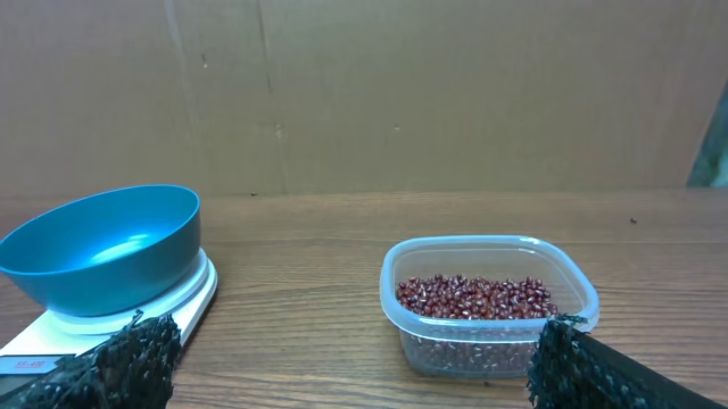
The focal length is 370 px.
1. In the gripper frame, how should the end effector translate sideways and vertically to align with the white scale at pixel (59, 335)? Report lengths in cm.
27.3cm left; 17.5cm down
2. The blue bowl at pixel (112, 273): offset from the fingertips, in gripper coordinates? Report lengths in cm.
20.3cm left; 10.4cm down; 17.3cm forward
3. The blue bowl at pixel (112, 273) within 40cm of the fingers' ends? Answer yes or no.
Yes
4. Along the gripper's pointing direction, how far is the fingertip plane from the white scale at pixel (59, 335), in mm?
~176mm
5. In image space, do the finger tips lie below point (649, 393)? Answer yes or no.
No
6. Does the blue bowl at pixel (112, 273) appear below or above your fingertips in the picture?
Above
